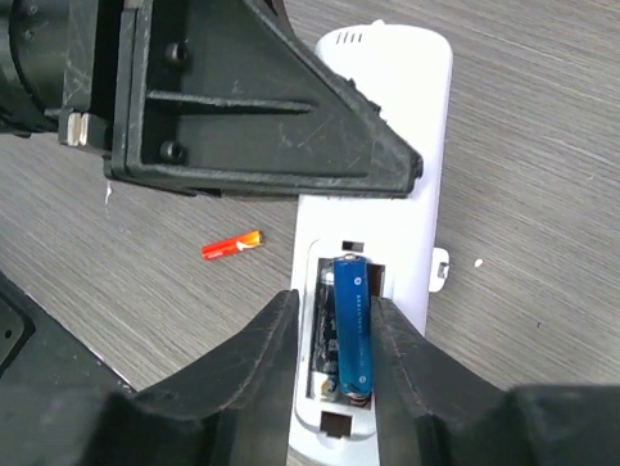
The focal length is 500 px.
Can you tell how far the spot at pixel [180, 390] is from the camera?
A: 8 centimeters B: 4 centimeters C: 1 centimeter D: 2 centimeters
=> A: 8 centimeters
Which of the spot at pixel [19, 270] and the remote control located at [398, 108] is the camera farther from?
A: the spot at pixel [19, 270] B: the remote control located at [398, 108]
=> A: the spot at pixel [19, 270]
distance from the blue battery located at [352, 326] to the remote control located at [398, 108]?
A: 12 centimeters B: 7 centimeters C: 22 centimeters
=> B: 7 centimeters
